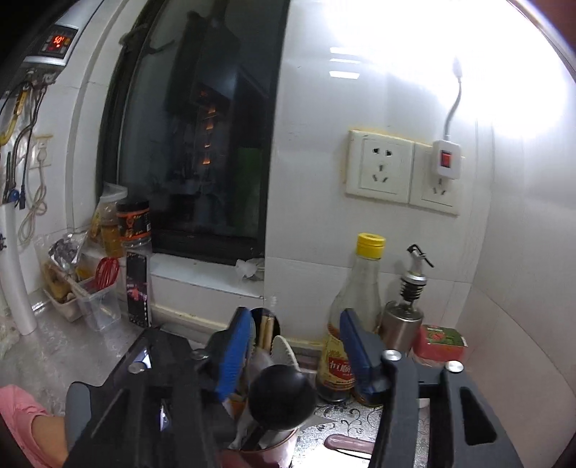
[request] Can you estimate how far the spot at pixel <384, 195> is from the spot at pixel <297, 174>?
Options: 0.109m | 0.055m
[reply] 0.109m
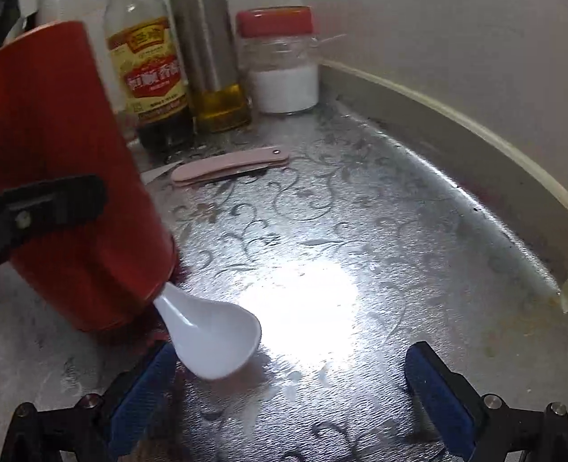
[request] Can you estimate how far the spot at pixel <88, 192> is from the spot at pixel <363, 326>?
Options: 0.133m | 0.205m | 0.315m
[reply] 0.133m
